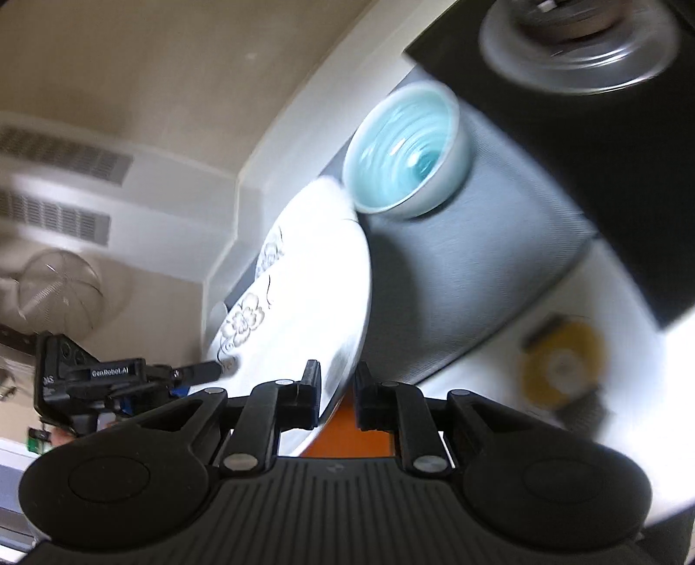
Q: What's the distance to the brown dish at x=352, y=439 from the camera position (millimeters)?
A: around 232 millimeters
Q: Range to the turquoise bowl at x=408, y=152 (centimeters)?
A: around 25.0 centimeters
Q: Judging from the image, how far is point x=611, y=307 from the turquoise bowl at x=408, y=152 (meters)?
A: around 0.198 meters
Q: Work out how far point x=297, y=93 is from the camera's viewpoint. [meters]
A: around 0.420 meters
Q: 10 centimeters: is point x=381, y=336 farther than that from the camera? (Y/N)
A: Y
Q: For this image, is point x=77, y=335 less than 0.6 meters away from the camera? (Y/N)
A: Y
